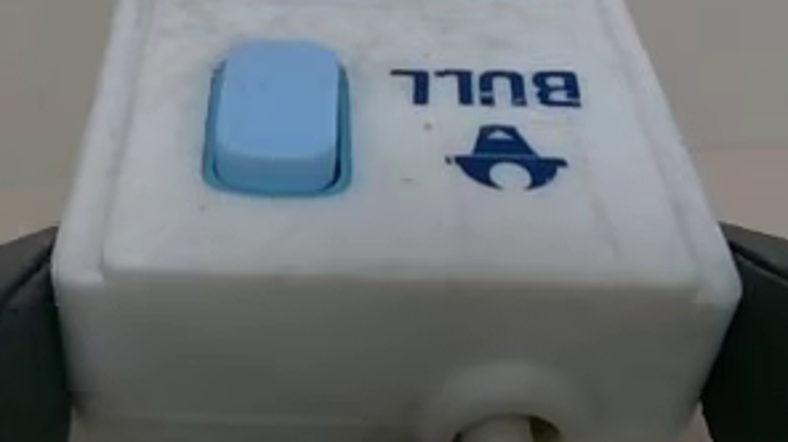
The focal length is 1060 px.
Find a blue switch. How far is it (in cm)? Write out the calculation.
Location: (278, 105)
Edges: (208, 118), (344, 118)
Apparent size = 344 - 208 = 136 px
Actual size ~ 1.1 cm
Depth = focal length * actual size / apparent size = 1060 * 1.1 / 136 = 8.6 cm
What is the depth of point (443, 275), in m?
0.080
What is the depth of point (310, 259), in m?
0.080
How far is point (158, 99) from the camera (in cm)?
9.4
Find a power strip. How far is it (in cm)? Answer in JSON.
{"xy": [390, 211], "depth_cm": 8.4}
